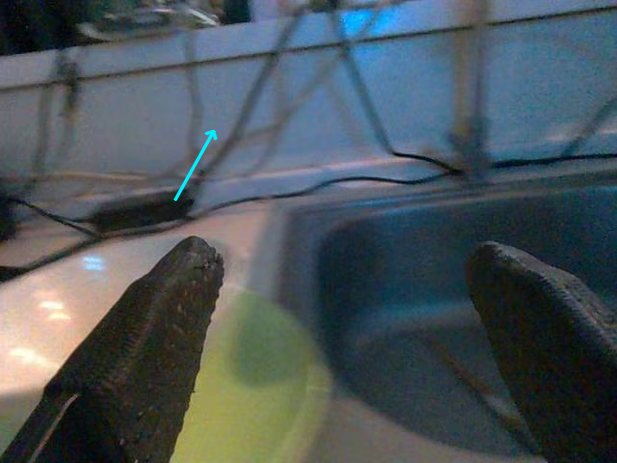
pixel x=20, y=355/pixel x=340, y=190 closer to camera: pixel x=20, y=355
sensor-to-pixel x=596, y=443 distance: 60 mm
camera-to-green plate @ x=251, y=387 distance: 231 mm
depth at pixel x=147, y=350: 64 mm
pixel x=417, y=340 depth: 523 mm
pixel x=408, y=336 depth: 532 mm
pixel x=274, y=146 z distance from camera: 558 mm
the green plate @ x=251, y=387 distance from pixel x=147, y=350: 182 mm
